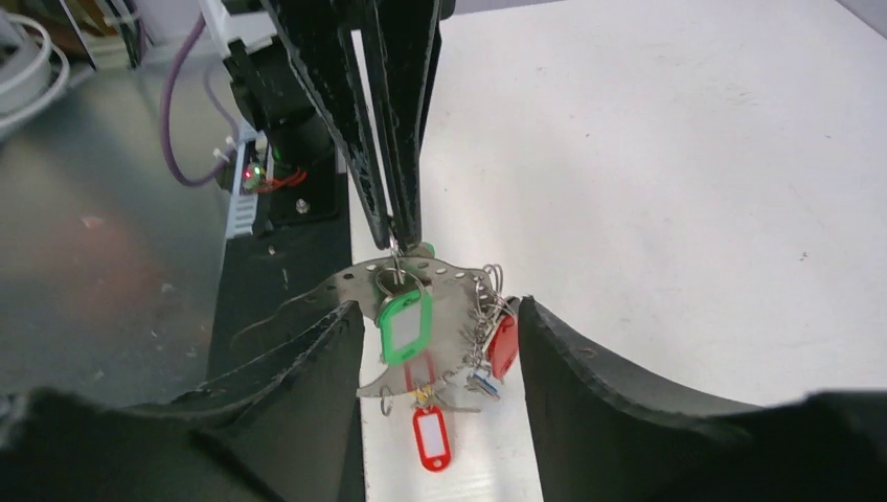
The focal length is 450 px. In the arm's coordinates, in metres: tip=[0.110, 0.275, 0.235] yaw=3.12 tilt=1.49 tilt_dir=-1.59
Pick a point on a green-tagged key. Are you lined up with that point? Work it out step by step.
Green-tagged key: pixel (405, 318)
Going straight down, the gripper lands at: (463, 451)
Error right in the picture ~ -0.015 m
Error up in the picture ~ 0.007 m
Picture right, in the arm's axes = (cos(yaw), sin(yaw)) = (cos(3.12), sin(3.12)) = (-1.000, 0.022)
Picture up, in the arm's axes = (-sin(yaw), cos(yaw)) = (-0.022, -1.000)
Move = error right * picture right + error up * picture up = -0.015 * (-1.000, 0.022) + 0.007 * (-0.022, -1.000) = (0.015, -0.007) m
New position = tip + move = (0.110, 0.275) + (0.015, -0.007) = (0.125, 0.268) m
Distance to move = sqrt(0.015**2 + (-0.007)**2) = 0.017 m
Lined up (within 0.02 m)? 0.017 < 0.02, so yes
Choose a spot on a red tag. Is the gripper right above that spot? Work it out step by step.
Red tag: pixel (429, 428)
Going straight down, the gripper lands at: (463, 451)
Error right in the picture ~ -0.024 m
Error up in the picture ~ 0.012 m
Picture right, in the arm's axes = (cos(yaw), sin(yaw)) = (cos(3.12), sin(3.12)) = (-1.000, 0.022)
Picture up, in the arm's axes = (-sin(yaw), cos(yaw)) = (-0.022, -1.000)
Move = error right * picture right + error up * picture up = -0.024 * (-1.000, 0.022) + 0.012 * (-0.022, -1.000) = (0.024, -0.013) m
New position = tip + move = (0.110, 0.275) + (0.024, -0.013) = (0.134, 0.262) m
Distance to move = sqrt(0.024**2 + (-0.013)**2) = 0.027 m
Lined up (within 0.02 m)? 0.027 >= 0.02, so no
